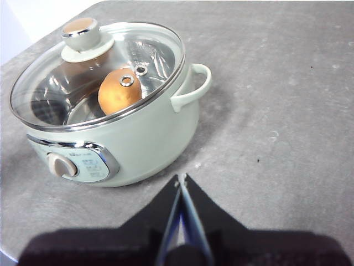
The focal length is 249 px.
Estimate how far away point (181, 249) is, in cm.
12.0
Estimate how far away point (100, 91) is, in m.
0.36
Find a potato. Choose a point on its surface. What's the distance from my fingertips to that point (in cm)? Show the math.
Where the fingertips would meet: pixel (181, 180), depth: about 13.4 cm
Potato: pixel (119, 91), depth: about 35.2 cm
Forward = object depth - fingertip depth = 35.2 - 13.4 = 21.8 cm
Right of the fingertips: about -8.8 cm
Down from the fingertips: about -8.3 cm
Straight-line distance = sqrt(forward^2 + right^2 + down^2) = sqrt(21.8^2 + (-8.8)^2 + (-8.3)^2) = 24.9 cm
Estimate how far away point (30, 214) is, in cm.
36.4
